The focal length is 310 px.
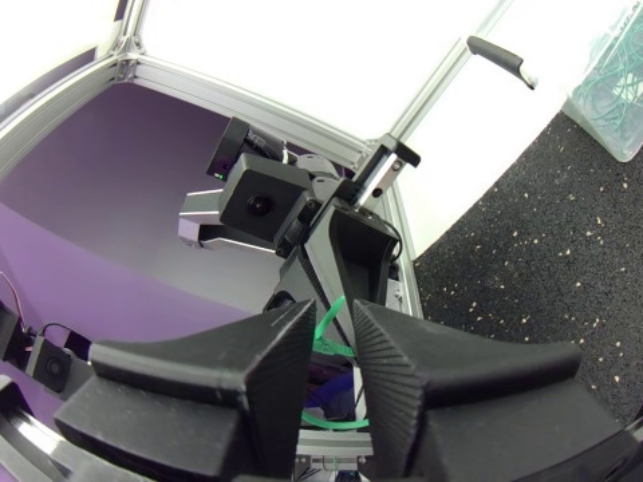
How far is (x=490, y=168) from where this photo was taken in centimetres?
40.8

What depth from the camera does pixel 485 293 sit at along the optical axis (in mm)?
348

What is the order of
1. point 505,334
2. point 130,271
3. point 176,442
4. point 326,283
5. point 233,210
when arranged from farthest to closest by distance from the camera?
1. point 130,271
2. point 505,334
3. point 233,210
4. point 326,283
5. point 176,442

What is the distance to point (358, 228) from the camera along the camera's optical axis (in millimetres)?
170

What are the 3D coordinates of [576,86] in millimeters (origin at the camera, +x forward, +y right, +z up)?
(135, 177, 106)

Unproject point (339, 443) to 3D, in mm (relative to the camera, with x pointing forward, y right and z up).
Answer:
(291, 17, -232)

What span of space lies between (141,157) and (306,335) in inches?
71.07

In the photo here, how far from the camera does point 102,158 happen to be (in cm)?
136.9

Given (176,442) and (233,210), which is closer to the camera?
(176,442)

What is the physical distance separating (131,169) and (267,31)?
1.290 meters

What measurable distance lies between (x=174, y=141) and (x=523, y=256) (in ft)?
6.071

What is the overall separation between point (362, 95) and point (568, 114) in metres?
0.507

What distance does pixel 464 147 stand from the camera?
489 mm

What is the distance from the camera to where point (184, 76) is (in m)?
0.613

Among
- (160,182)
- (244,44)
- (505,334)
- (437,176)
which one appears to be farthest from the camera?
(160,182)

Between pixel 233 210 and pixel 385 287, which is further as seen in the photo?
pixel 233 210

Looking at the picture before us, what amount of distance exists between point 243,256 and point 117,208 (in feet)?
2.449

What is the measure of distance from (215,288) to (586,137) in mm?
1510

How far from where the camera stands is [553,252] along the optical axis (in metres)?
0.267

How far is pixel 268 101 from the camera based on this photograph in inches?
26.69

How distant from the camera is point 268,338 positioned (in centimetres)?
7.2

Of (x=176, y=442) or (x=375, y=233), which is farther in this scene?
(x=375, y=233)

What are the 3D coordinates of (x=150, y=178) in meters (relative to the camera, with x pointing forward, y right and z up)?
(1.479, -0.954, 0.332)
